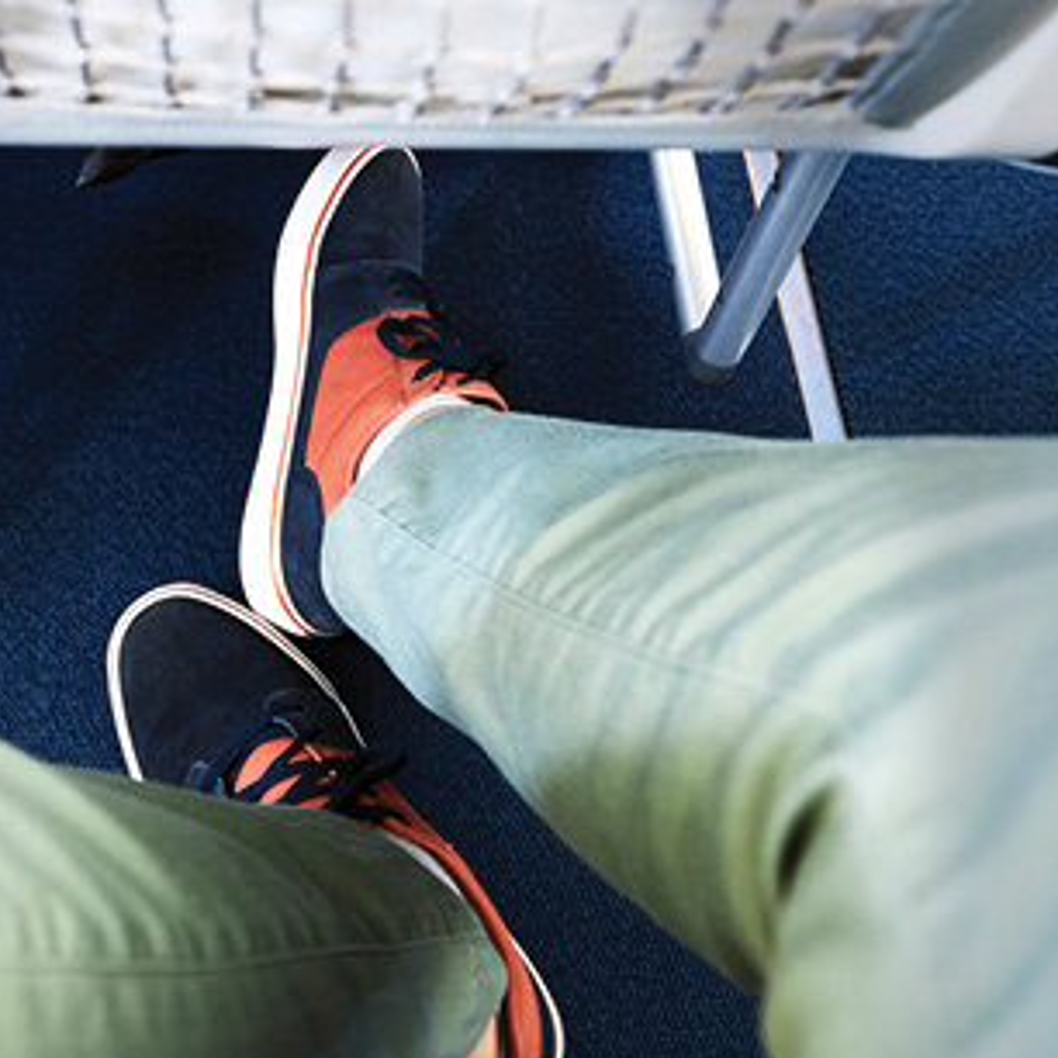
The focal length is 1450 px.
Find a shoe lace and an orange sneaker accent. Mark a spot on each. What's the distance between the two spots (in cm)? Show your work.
Shoe lace: at (299, 769), depth ≈ 66.7 cm
Orange sneaker accent: at (485, 911), depth ≈ 62.8 cm
Offset in the image plane ≈ 10.2 cm
Depth offset = 66.7 − 62.8 = 3.9 cm
Total distance = √(offset in the image plane² + depth offset²) = √(10.2² + 3.9²) = 10.9 cm
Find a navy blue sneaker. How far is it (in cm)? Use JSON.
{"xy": [302, 758], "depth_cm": 67.3}
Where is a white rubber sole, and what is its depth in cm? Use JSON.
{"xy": [288, 385], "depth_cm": 72.8}
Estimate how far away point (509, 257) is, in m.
0.801
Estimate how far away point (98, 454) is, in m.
0.747
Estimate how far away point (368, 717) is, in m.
0.734
